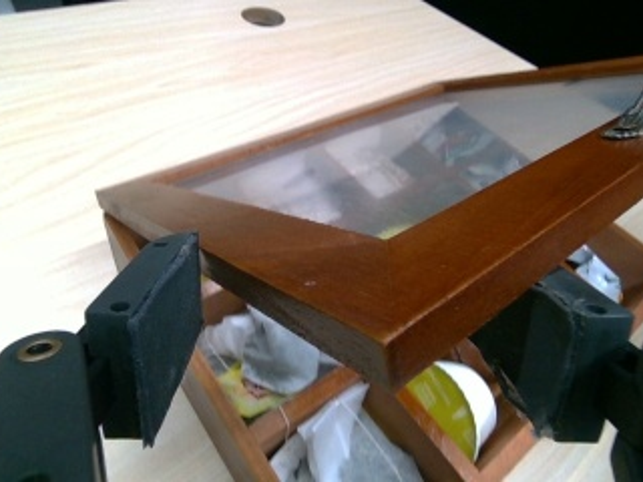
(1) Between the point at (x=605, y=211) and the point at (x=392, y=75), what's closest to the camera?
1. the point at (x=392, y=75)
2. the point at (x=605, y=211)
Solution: 2.
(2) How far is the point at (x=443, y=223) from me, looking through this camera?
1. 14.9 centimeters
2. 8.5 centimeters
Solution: 2.
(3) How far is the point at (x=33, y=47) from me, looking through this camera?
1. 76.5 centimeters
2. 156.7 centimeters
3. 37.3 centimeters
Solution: 3.
